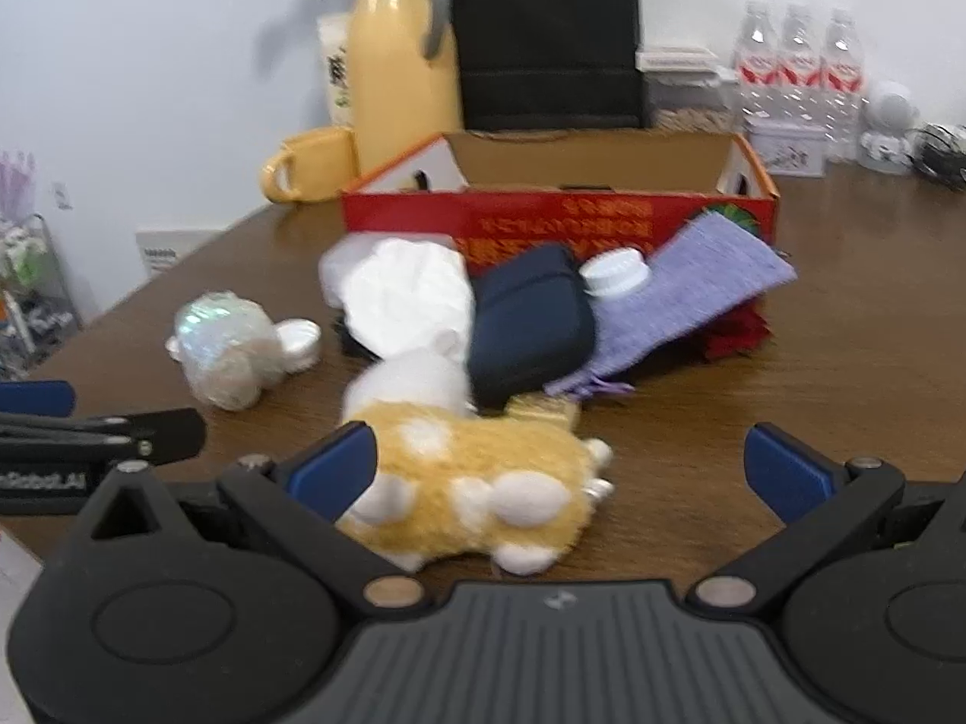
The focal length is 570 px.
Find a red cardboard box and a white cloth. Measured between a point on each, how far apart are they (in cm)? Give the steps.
Red cardboard box: at (601, 206), depth ≈ 38.2 cm
White cloth: at (407, 298), depth ≈ 32.7 cm
Offset across the image ≈ 13.3 cm
Depth offset = 38.2 - 32.7 = 5.5 cm
Total distance = √(offset across the image² + depth offset²) = √(13.3² + 5.5²) = 14.4 cm
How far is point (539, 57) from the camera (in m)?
0.70
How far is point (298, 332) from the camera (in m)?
0.33
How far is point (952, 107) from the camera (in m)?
0.69
